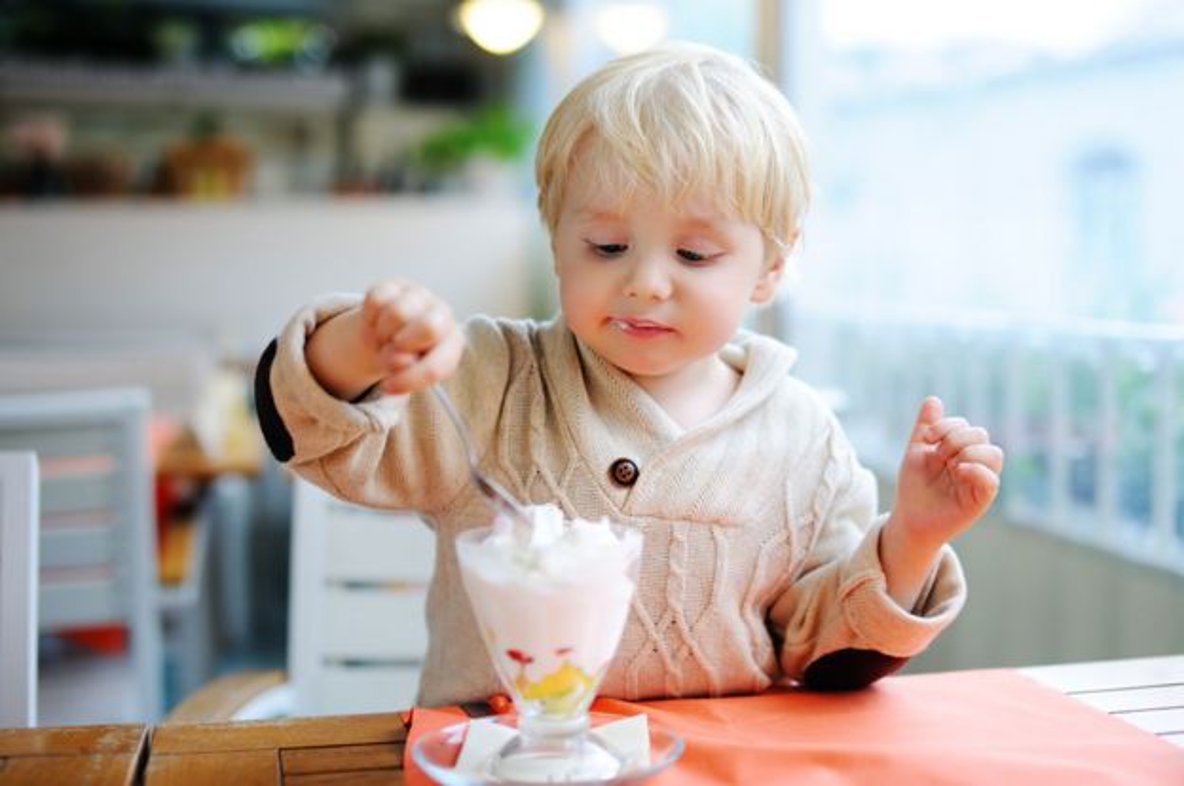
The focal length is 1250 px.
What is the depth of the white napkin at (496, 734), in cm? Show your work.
Edge pixels: (460, 749), (649, 743)
Real size ~ 11.9 cm
Size in pixels = sqrt((649 - 460)**2 + (749 - 743)**2) = 189 px
Distance = focal length * real size / size in pixels = 1250 * 11.9 / 189 = 78.7 cm
